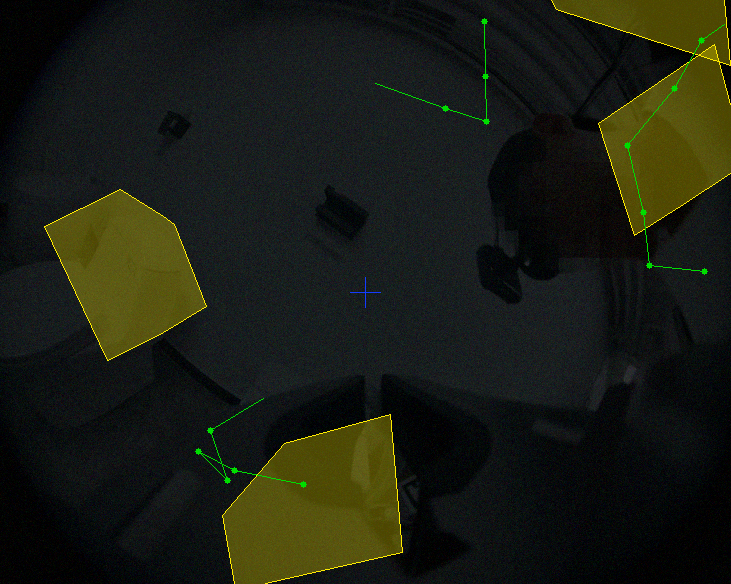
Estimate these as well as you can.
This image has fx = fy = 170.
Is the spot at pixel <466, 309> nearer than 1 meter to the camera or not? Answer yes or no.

Yes

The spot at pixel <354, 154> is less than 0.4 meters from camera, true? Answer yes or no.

No

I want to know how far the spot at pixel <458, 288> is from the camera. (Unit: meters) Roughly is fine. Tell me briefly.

0.73 meters or so.

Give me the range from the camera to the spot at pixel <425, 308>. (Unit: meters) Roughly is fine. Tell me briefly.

I'd say 0.72 meters.

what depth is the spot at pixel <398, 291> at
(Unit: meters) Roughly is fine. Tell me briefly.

About 0.70 meters from the camera.

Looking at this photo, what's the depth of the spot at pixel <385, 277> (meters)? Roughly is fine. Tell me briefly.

Roughly 0.68 meters from the viewpoint.

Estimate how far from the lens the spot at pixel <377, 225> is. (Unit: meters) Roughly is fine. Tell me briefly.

Estimated at 0.65 meters.

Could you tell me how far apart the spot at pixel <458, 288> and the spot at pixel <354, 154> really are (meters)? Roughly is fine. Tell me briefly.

It comes to 0.73 meters.

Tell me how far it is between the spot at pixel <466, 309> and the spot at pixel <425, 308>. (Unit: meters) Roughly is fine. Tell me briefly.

I'd say 0.22 meters.

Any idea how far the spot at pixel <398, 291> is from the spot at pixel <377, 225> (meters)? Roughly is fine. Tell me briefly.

My estimate is 0.28 meters.

